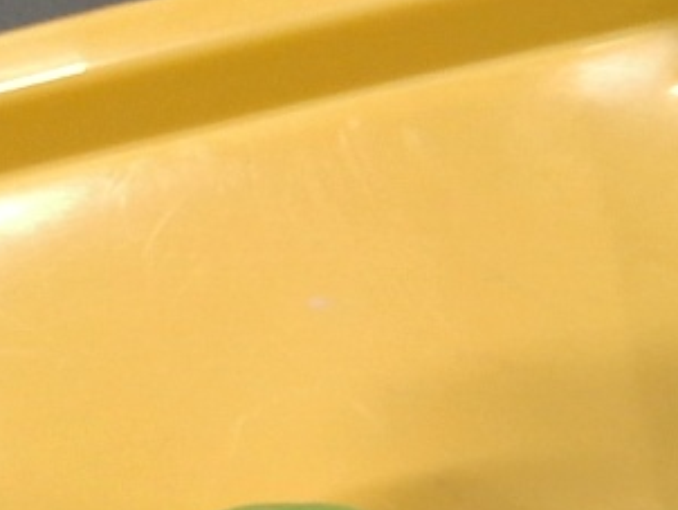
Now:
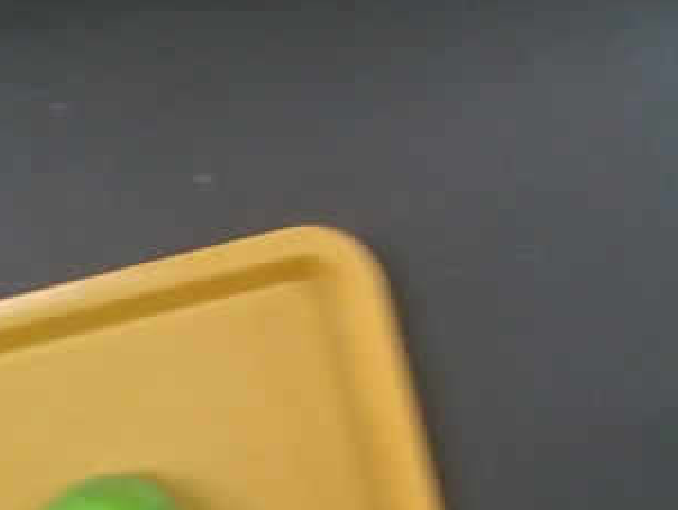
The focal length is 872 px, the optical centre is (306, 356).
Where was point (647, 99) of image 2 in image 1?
out of view
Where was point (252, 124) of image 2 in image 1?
out of view
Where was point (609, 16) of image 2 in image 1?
out of view
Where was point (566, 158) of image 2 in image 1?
out of view
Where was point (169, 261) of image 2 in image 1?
out of view
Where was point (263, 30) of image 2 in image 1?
out of view
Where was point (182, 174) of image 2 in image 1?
out of view
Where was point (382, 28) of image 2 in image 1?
out of view
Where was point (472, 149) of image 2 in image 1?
out of view
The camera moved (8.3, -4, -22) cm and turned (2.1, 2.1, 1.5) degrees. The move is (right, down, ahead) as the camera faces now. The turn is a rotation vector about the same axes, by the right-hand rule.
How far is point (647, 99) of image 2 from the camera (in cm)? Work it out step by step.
In image 1: out of view, so can't triangulate
Depth by eye: about 44.5 cm
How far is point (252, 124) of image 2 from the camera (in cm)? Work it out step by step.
In image 1: out of view, so can't triangulate
Depth by eye: about 43.8 cm
